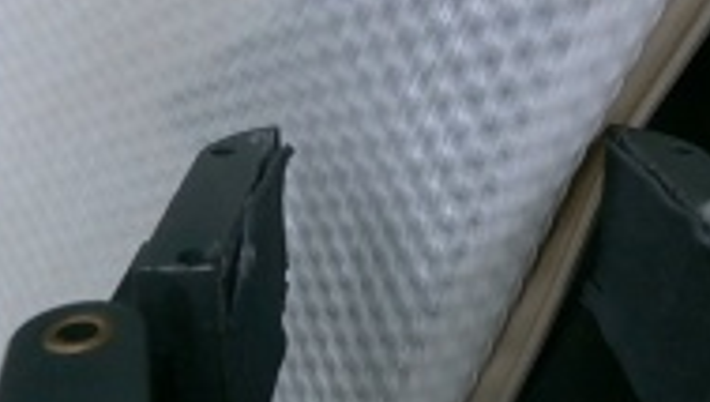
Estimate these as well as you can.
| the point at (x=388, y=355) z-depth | 12.2 cm |
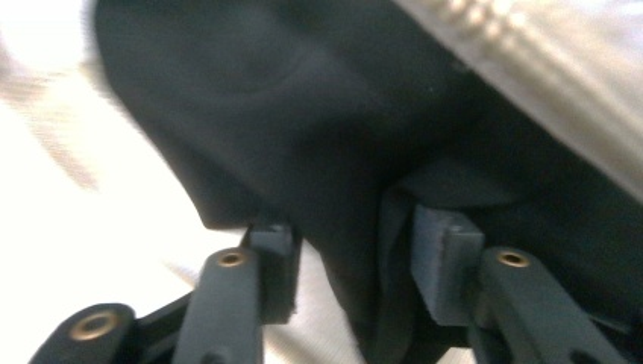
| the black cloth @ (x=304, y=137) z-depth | 9.3 cm |
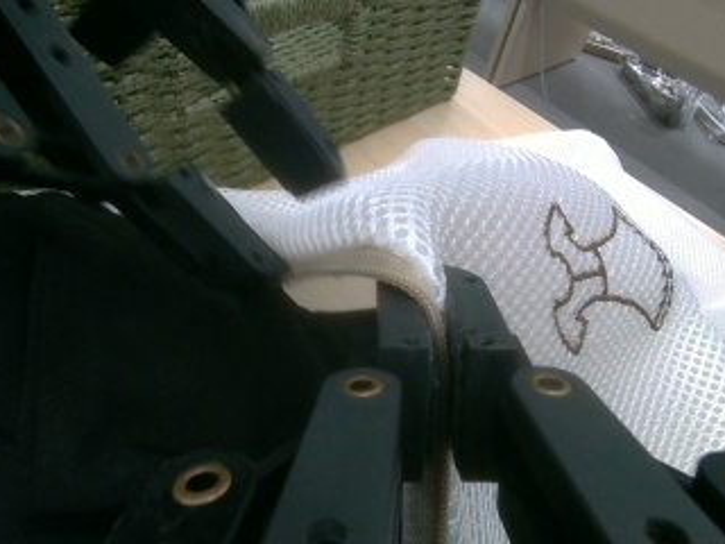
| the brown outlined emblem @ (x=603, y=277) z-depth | 16.7 cm |
